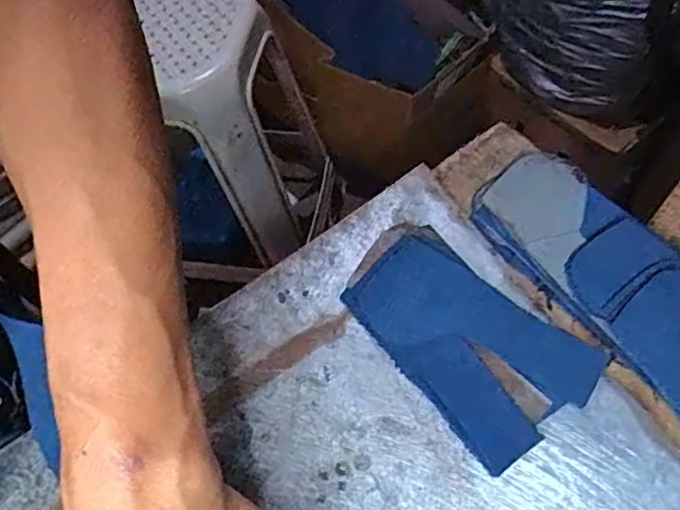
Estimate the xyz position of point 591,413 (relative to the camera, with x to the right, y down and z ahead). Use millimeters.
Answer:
(141, 88, 351)

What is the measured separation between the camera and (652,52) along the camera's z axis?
1045 mm

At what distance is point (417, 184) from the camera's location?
424 millimetres

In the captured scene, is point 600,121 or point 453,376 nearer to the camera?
point 453,376

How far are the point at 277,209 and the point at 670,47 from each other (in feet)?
2.311

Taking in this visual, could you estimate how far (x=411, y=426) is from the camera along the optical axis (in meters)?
0.358

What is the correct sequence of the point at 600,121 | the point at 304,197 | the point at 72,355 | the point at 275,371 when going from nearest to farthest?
the point at 72,355 < the point at 275,371 < the point at 600,121 < the point at 304,197

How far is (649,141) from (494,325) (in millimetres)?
985

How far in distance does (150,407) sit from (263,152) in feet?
2.730

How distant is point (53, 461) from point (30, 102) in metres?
0.218

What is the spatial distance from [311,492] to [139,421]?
0.145m

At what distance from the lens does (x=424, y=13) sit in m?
1.478

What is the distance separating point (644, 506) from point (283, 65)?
101.3 centimetres

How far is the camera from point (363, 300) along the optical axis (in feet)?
1.283

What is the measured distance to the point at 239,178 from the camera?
3.396 ft

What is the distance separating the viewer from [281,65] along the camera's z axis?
1.178 metres

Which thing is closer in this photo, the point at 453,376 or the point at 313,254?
the point at 453,376

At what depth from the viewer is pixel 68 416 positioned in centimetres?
23.3

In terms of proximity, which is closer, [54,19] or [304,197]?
[54,19]

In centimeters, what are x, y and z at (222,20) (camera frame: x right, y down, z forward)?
(-18.1, -36.2, 96.9)

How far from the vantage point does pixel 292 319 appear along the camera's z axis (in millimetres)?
391

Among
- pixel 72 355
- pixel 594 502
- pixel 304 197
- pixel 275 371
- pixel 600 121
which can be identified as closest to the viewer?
pixel 72 355

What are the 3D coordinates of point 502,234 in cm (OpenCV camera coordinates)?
(10.3, -1.3, 39.9)
